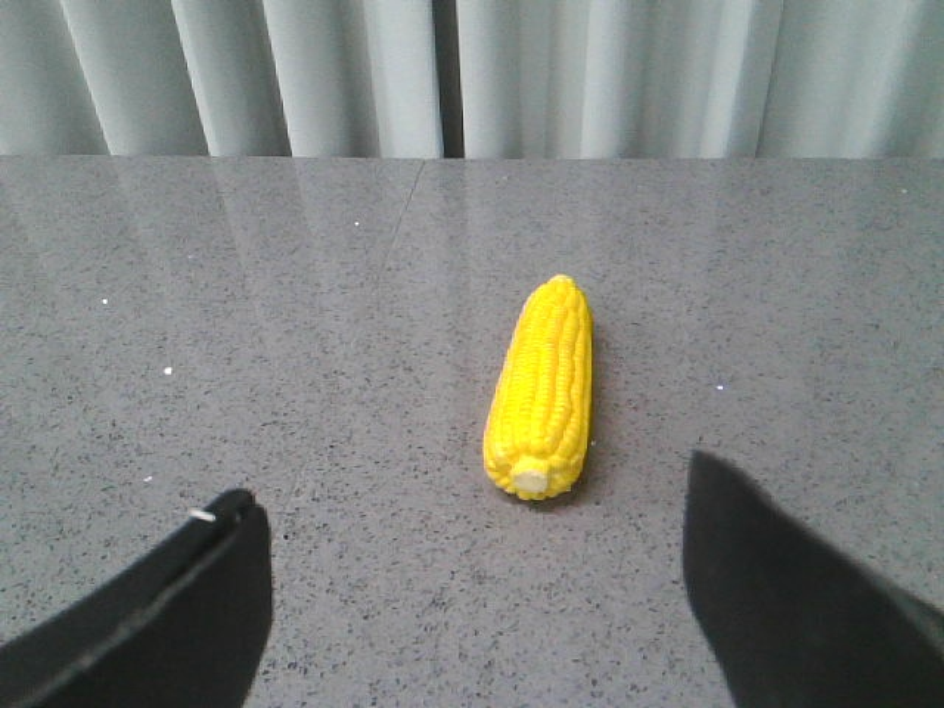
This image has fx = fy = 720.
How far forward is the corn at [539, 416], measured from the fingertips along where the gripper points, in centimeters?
21 centimeters ahead.
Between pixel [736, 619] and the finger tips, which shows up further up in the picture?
In the picture, the finger tips appear further up.
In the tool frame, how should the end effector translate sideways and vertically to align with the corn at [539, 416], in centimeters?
The gripper should go 3 centimeters right and 9 centimeters down.
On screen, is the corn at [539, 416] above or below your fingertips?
In the photo, the corn at [539, 416] is above the fingertips.
